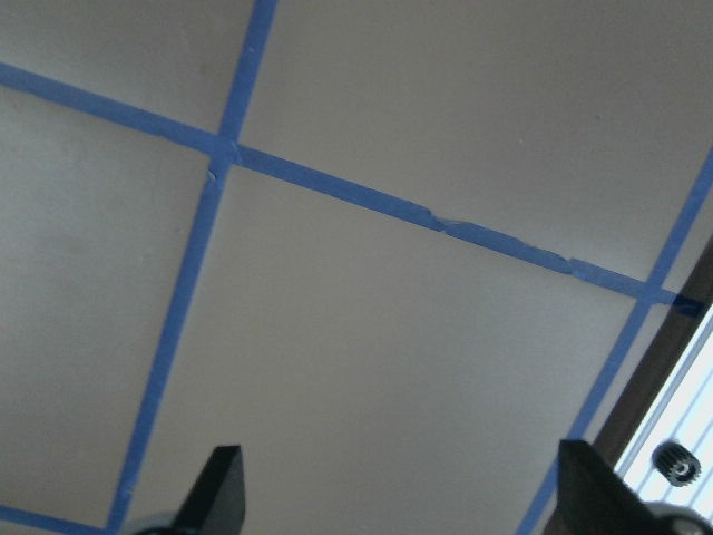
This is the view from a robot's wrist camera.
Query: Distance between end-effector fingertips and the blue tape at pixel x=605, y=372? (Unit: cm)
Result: 19.1
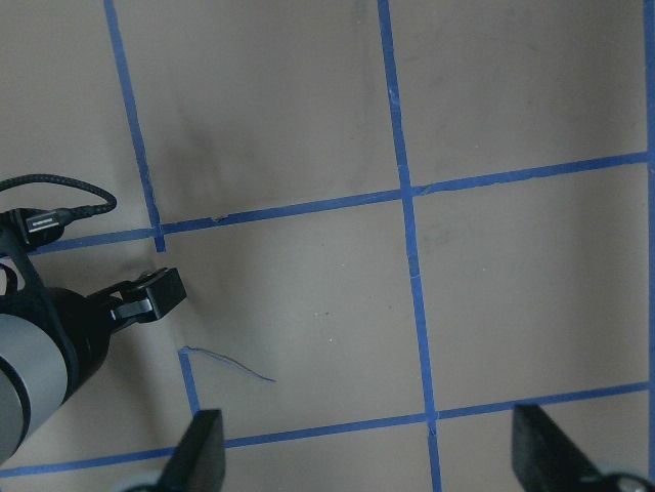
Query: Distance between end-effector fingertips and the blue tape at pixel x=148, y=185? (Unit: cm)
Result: 36.6
